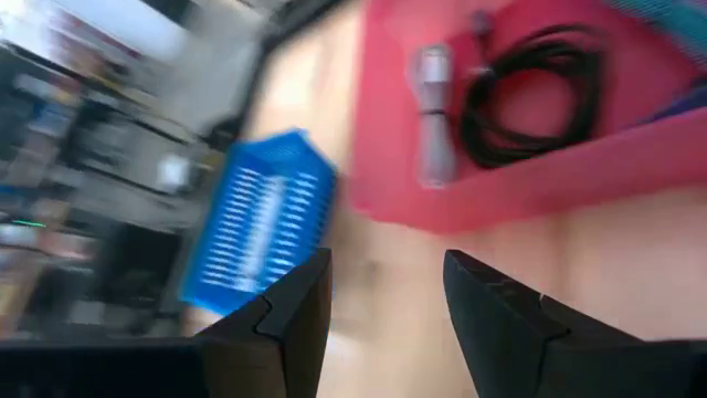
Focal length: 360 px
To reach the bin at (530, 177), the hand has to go right.
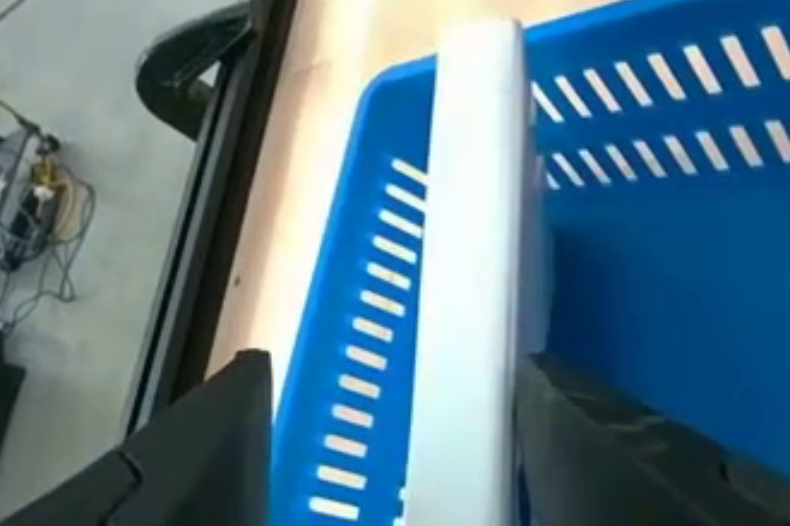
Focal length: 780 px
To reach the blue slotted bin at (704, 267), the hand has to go right.
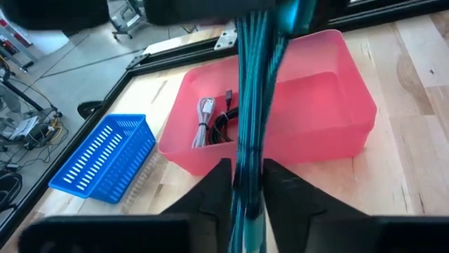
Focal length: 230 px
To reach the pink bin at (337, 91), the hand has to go right.
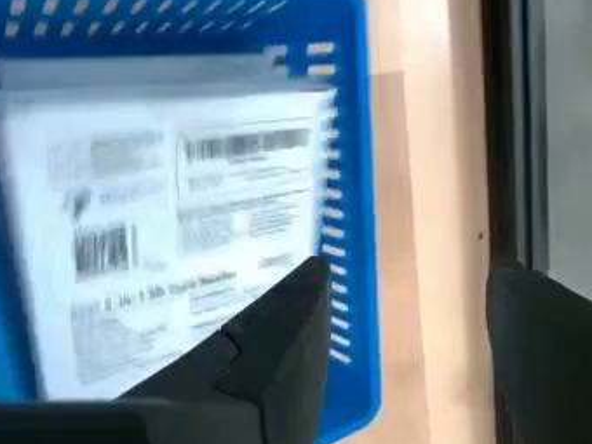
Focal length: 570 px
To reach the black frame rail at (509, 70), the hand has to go right.
